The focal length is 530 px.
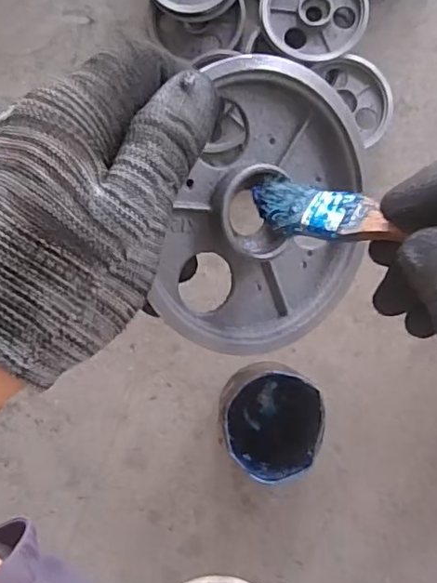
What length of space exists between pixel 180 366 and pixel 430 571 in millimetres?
430

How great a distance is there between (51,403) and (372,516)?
45.9cm

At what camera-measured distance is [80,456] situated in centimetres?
71.8

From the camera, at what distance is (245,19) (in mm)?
705

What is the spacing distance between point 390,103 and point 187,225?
567mm

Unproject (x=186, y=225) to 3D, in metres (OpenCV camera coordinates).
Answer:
(-0.015, -0.027, 0.225)

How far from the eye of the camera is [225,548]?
0.713 meters

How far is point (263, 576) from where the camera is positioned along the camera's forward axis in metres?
0.718

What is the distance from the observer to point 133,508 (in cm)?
71.7

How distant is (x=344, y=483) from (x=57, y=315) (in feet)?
2.113

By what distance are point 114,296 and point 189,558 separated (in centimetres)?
65.2

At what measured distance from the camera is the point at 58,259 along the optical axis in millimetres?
162

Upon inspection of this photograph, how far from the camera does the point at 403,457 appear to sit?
0.717 meters

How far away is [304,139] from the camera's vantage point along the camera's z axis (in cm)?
24.9

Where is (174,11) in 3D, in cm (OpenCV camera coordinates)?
(-6.1, -35.3, 69.1)

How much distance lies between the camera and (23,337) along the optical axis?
165mm

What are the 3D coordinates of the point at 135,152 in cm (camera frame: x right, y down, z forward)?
(-2.8, -4.5, 17.6)
